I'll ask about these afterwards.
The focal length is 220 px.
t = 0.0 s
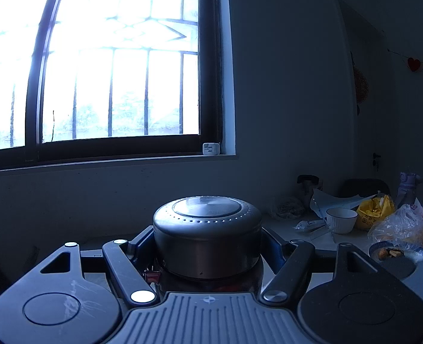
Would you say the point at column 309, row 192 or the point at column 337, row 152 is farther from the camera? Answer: The point at column 337, row 152
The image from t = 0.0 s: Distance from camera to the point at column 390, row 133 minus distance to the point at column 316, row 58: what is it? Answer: 51.9 centimeters
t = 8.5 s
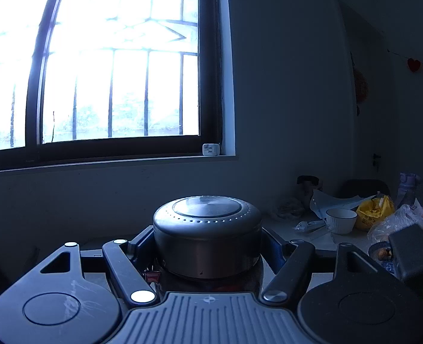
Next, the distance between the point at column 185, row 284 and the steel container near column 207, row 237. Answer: 2.9 centimeters
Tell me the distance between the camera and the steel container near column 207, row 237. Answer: 9.4 centimeters
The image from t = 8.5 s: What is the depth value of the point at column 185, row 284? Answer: 9.8 centimeters
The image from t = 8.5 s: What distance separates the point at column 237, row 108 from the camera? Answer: 83.4 centimeters
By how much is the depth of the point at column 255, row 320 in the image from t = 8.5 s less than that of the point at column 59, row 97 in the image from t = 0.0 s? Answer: 62.6 centimeters
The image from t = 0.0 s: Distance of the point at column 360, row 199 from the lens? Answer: 86.3 centimeters
